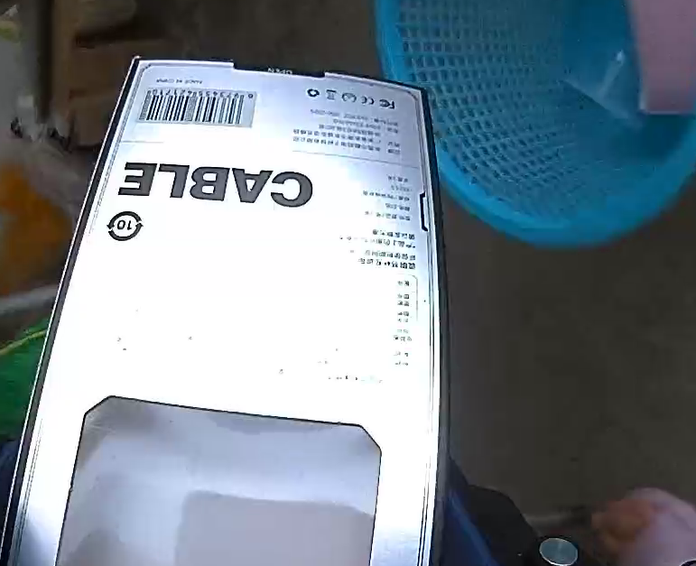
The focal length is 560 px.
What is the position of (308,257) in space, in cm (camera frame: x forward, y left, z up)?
(11.7, 0.8, 0.5)

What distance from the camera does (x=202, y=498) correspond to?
0.097m

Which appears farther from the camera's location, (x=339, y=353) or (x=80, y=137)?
(x=80, y=137)

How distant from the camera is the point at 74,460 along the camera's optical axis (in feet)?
0.306

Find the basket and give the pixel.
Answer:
(491, 4)

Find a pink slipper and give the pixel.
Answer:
(684, 526)

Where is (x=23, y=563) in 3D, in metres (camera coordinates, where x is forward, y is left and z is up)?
(0.082, 0.059, -0.055)

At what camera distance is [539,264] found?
521 millimetres

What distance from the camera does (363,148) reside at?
0.431 feet

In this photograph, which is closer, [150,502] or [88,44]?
[150,502]

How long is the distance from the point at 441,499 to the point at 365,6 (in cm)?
66.5

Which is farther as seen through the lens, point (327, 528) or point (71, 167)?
point (71, 167)

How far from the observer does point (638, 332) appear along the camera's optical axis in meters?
0.433

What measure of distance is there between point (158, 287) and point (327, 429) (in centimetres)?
4.5

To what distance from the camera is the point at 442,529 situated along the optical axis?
97 mm

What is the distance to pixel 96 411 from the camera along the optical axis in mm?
98

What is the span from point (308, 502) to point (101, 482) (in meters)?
0.040

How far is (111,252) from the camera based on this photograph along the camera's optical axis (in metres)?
0.111

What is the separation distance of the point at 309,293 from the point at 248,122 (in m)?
0.047
